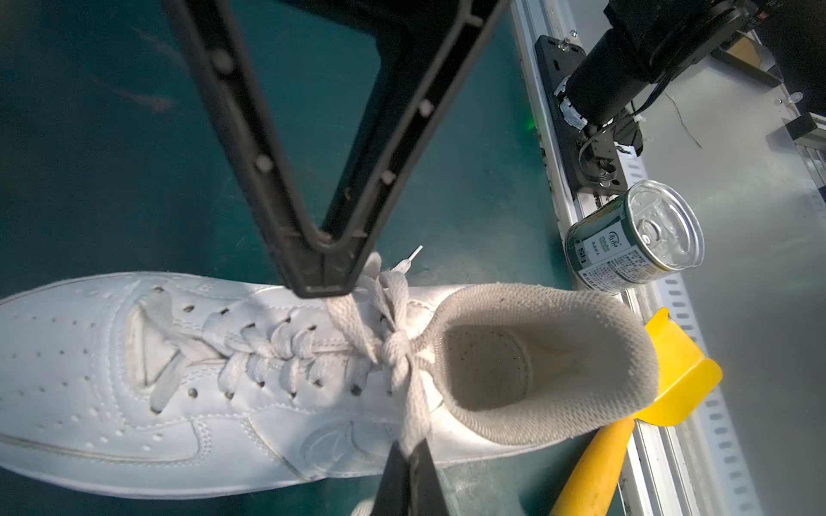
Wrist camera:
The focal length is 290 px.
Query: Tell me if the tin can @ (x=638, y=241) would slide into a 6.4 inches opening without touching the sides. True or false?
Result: true
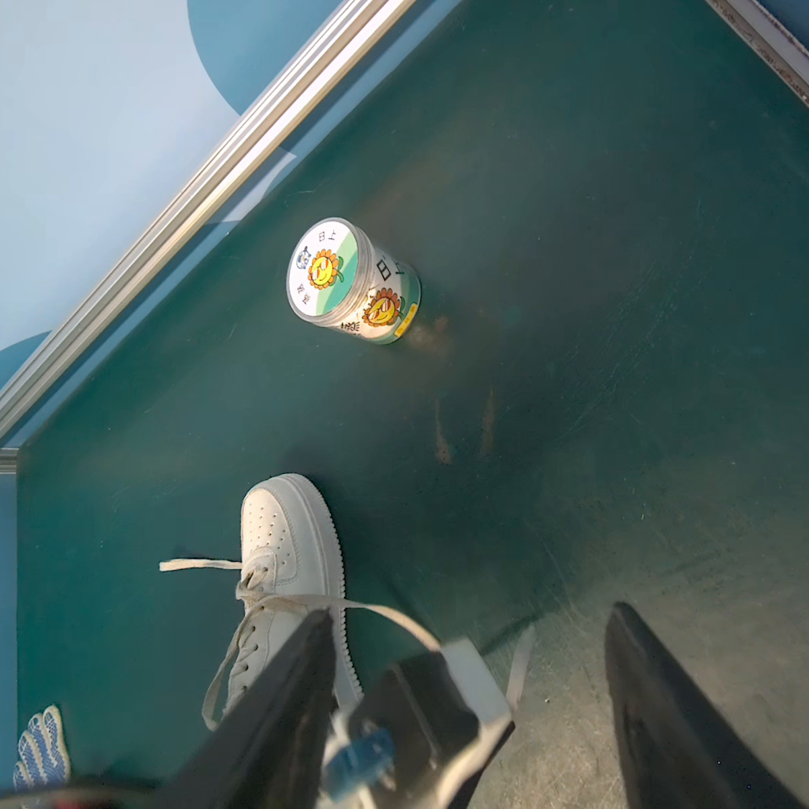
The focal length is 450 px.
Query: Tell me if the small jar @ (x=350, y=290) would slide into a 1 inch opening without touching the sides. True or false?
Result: false
